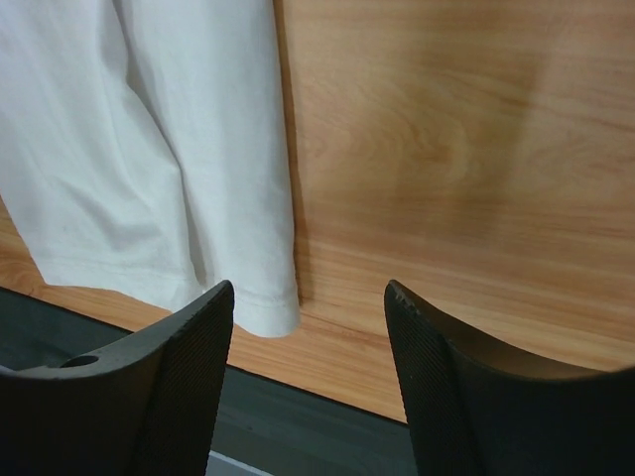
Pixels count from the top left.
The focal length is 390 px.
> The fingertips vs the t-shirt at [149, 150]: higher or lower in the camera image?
The fingertips are lower in the camera image.
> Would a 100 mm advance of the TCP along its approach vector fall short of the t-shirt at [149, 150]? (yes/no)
no
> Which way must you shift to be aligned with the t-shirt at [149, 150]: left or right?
I'd say left.
